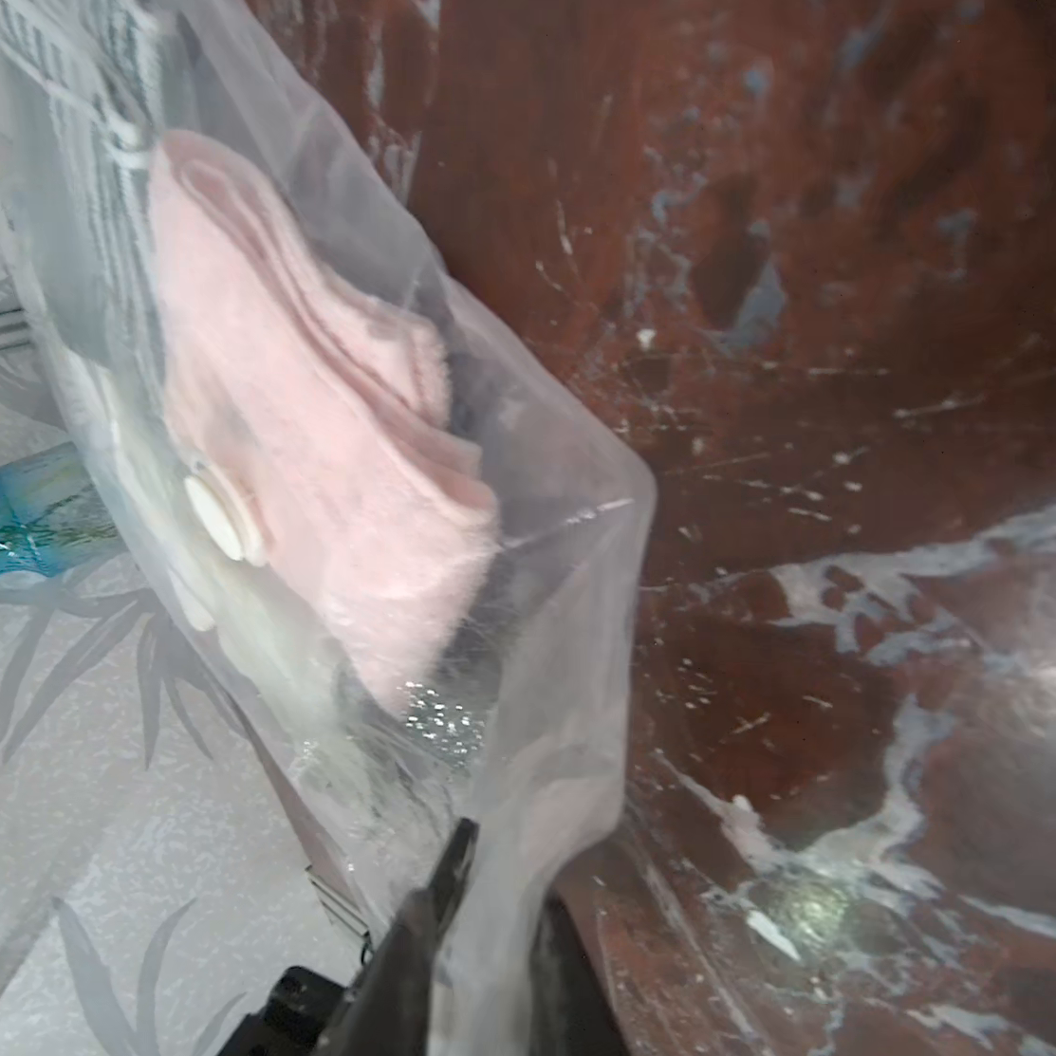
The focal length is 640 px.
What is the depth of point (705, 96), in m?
0.114
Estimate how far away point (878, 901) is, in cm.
15.5
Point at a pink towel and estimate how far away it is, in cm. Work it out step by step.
Location: (305, 384)
Edges: (151, 176), (469, 605)
Size in the image = sqrt((469 - 151)^2 + (605 - 176)^2) = 534 px
Physical size ≈ 18.3 cm
Depth = focal length * physical size / size in the image = 640 * 18.3 / 534 = 21.9 cm
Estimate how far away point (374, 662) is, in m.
0.259
